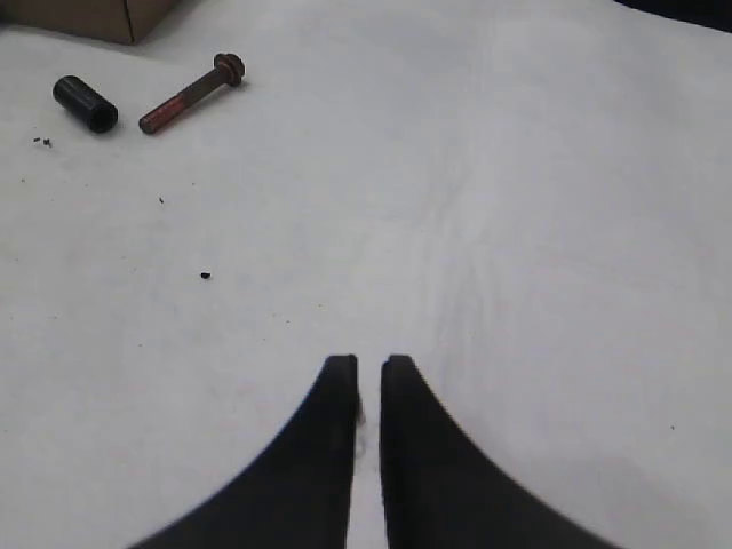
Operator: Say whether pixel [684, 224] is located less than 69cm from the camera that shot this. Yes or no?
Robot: Yes.
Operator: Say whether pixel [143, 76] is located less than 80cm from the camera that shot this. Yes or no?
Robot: Yes.
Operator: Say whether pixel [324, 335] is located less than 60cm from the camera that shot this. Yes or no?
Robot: Yes.
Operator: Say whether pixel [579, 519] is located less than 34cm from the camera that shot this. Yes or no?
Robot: Yes.
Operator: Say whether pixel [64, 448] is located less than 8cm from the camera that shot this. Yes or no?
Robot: No.
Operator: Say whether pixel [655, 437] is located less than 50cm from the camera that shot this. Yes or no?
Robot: Yes.
